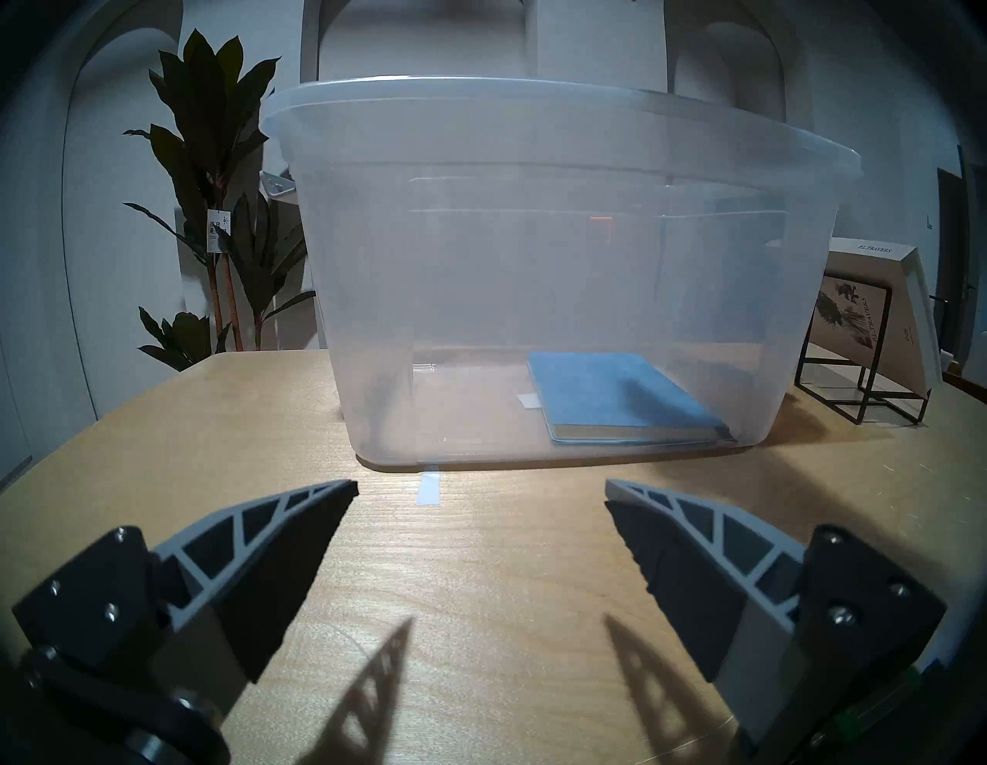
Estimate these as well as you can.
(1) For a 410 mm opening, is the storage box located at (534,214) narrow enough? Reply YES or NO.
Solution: YES
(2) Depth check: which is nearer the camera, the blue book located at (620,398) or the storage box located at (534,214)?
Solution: The storage box
